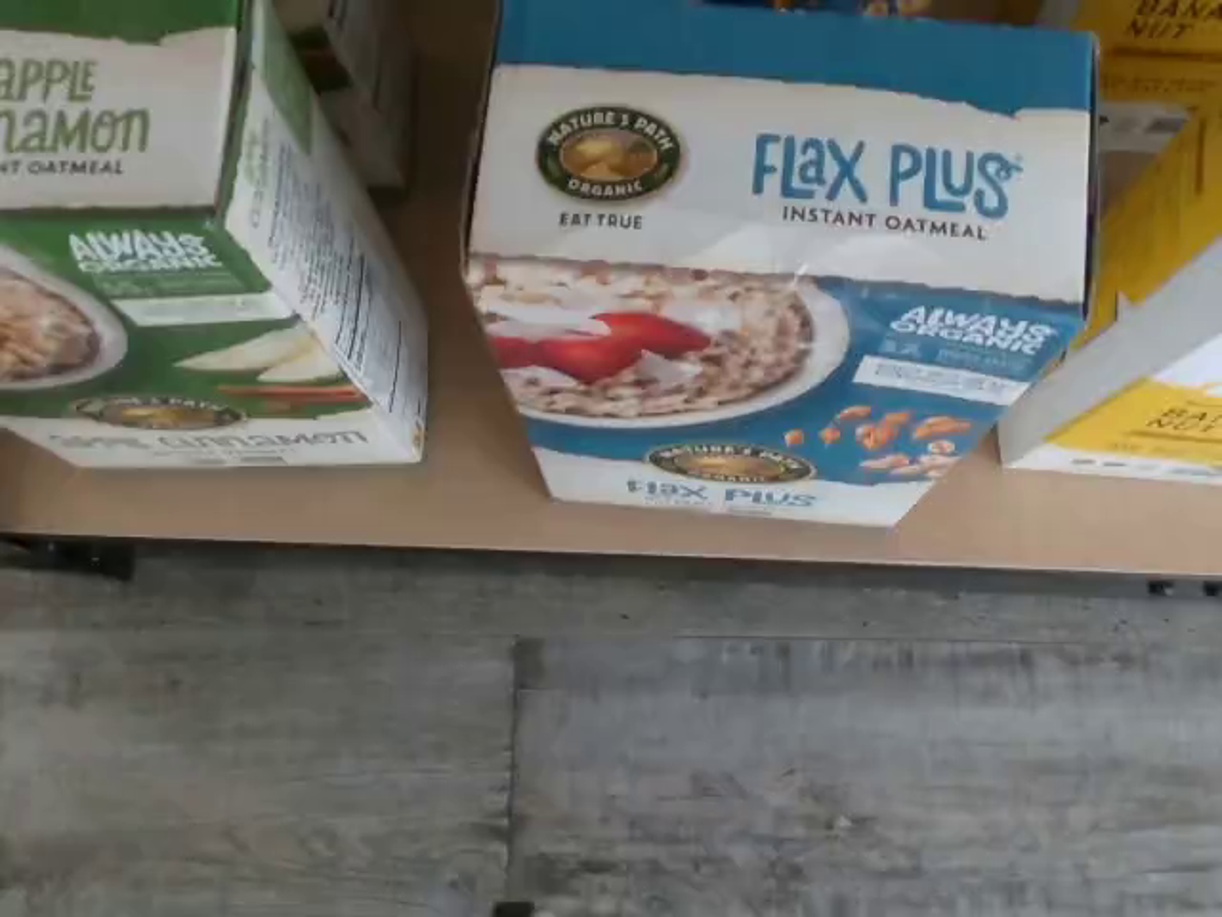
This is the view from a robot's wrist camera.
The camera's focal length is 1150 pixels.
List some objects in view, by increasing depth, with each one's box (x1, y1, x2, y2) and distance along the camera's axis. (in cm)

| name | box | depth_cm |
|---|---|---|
| blue oatmeal box | [466, 0, 1094, 525] | 22.4 |
| green oatmeal box | [0, 0, 426, 468] | 25.2 |
| yellow cereal box | [1001, 96, 1222, 483] | 31.2 |
| green oatmeal box | [273, 0, 412, 189] | 37.4 |

